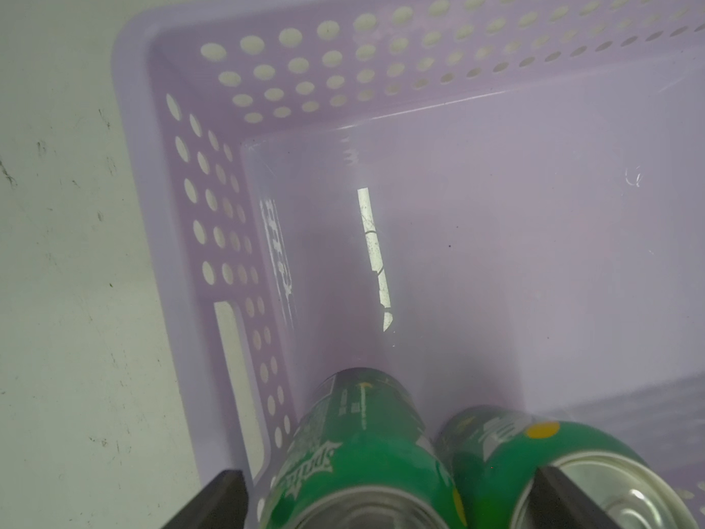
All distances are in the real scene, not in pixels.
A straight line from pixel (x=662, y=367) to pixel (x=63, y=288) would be 357 mm long.
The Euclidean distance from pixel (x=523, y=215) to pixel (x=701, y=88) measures 133 mm.
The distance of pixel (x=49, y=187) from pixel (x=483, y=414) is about 270 mm.
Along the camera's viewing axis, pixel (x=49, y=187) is 204 mm out.
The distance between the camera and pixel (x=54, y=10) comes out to 208 mm.
